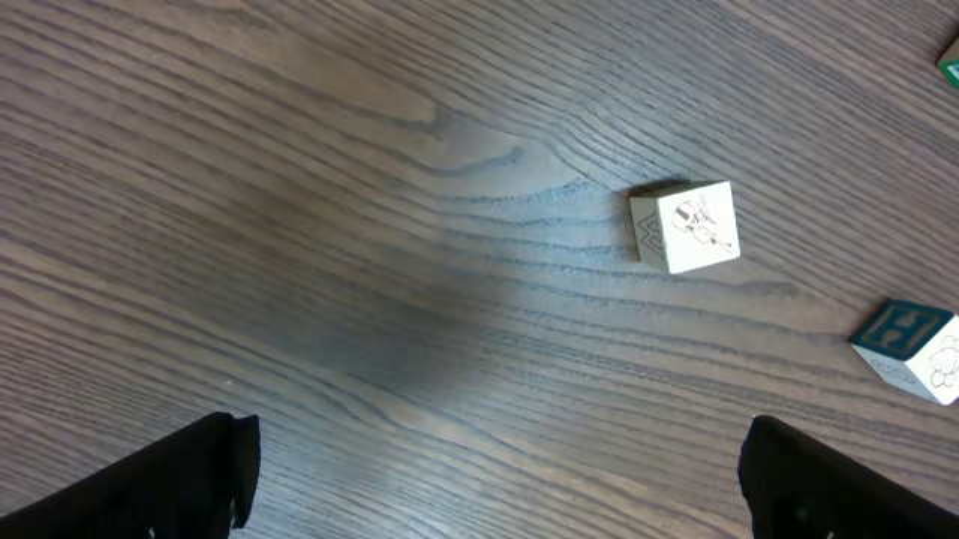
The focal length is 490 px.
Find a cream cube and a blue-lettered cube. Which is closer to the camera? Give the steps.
Cream cube: at (684, 216), depth ≈ 18.8 cm
Blue-lettered cube: at (907, 339), depth ≈ 21.6 cm
Comparison: 18.8 < 21.6
Answer: cream cube
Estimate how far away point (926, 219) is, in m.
0.23
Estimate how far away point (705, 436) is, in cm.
23.7
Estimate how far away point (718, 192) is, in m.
0.19
